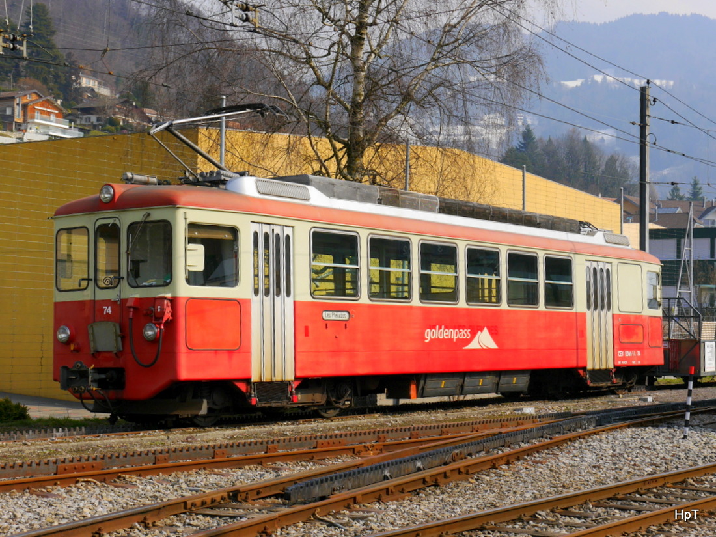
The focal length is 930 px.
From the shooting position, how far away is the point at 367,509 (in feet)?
22.8

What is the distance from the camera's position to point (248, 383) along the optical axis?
1135 cm

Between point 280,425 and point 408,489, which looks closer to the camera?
point 408,489

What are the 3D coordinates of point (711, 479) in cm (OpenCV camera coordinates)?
(329, 196, 867)

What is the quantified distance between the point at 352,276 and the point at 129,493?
584cm

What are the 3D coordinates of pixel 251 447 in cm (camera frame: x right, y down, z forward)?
(-107, 179, 933)

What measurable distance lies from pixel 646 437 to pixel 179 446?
220 inches

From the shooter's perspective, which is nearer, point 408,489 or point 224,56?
point 408,489

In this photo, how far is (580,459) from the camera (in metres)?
9.75

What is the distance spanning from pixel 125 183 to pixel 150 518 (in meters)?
7.05

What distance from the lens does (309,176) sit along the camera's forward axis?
12.7 m

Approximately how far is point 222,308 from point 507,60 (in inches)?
410

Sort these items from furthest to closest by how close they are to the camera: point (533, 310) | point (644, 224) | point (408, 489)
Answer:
point (644, 224)
point (533, 310)
point (408, 489)

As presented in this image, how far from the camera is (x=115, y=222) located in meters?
11.3

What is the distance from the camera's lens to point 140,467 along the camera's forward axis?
26.2 feet

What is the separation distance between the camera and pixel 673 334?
81.7 ft

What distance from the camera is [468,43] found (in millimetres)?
18734

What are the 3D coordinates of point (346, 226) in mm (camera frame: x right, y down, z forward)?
(-154, -563, 12594)

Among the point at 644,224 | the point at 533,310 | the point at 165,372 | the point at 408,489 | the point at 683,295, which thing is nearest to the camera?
the point at 408,489

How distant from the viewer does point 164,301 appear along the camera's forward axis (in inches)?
419

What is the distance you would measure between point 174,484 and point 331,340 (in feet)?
15.7

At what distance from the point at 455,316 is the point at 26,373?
9908mm

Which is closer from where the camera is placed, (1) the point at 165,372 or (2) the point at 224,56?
(1) the point at 165,372
